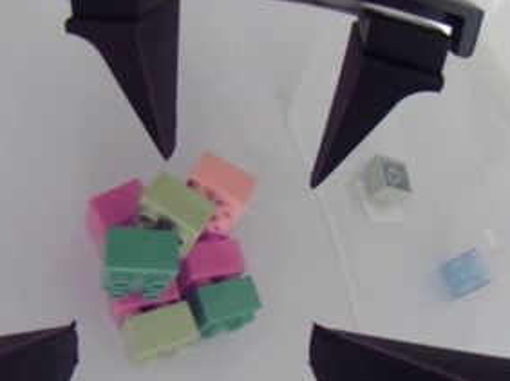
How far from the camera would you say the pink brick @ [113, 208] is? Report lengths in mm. I'd estimate 214 mm.
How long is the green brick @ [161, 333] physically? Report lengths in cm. That's around 3.5 cm.
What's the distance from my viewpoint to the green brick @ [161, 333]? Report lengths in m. About 0.192 m.
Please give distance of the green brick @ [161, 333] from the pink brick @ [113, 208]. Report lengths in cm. The distance is about 7.0 cm.
